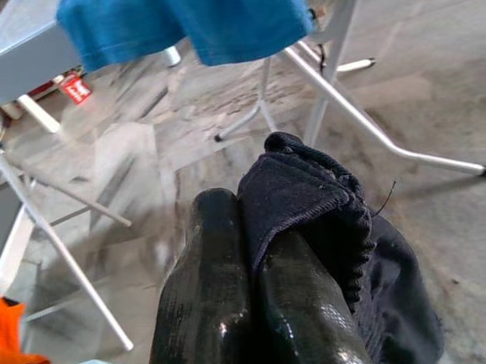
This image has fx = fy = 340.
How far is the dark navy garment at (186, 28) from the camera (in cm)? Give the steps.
True span ≈ 21.6 cm
Edges: (65, 28), (312, 28)
Apparent span = 312 − 65 = 247 px
Distance = focal length × true span / apparent span = 340 × 21.6 / 247 = 29.7 cm
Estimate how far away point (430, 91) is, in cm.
101.3
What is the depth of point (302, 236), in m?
0.071
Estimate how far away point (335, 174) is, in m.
0.086
